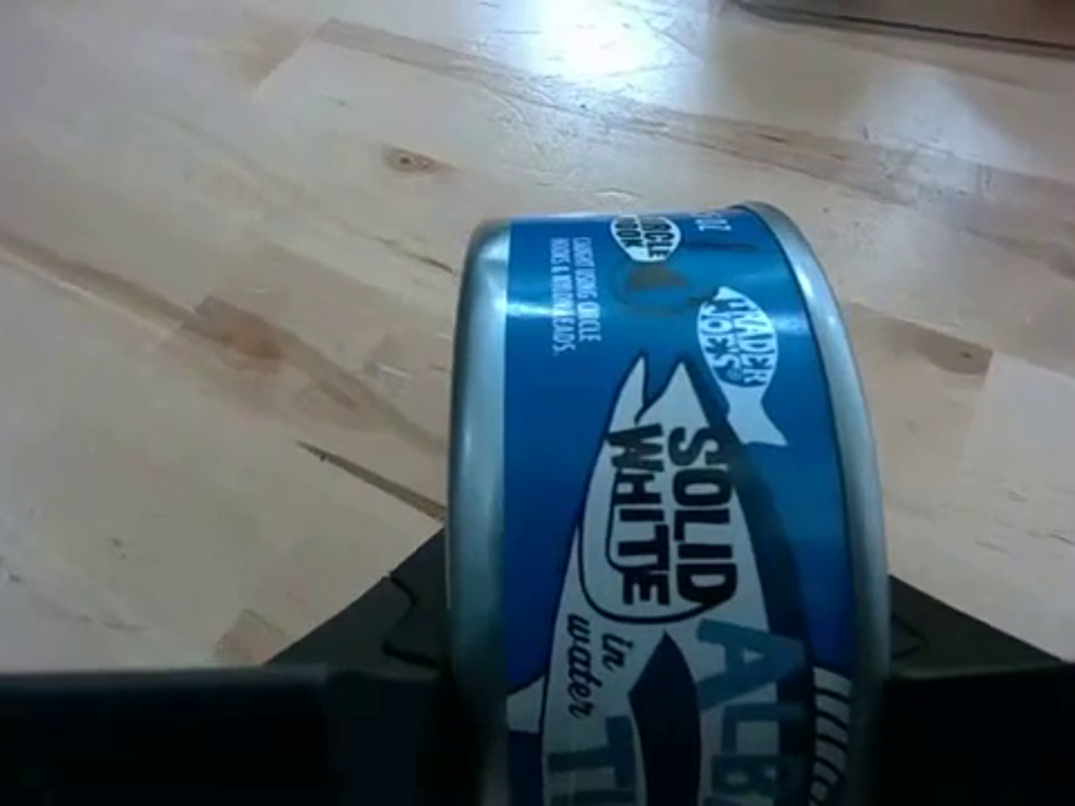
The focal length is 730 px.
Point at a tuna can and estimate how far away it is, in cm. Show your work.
Position in the image: (666, 572)
Edge pixels: (451, 504), (879, 504)
Size in the image = 879 - 451 = 428 px
Real size ≈ 3.4 cm
Depth = focal length × real size / size in the image = 730 × 3.4 / 428 = 5.8 cm
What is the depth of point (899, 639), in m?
0.06
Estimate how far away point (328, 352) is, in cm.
17.4
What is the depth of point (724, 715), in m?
0.05
